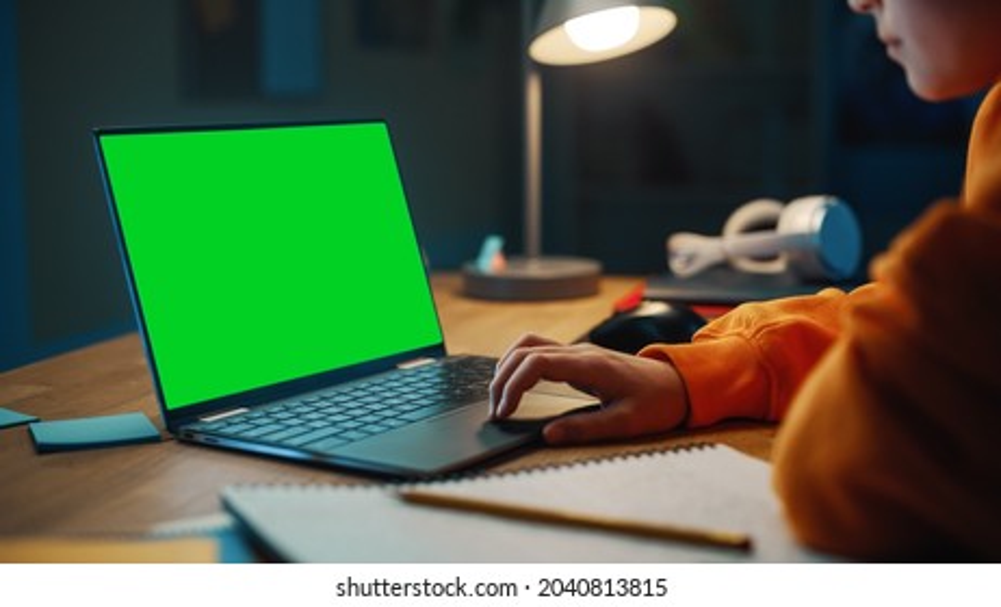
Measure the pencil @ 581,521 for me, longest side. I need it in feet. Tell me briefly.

Around 0.6 feet, longest side.

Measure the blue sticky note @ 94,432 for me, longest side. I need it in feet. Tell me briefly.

Around 0.3 feet, longest side.

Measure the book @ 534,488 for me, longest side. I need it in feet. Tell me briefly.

Around 1.0 feet, longest side.

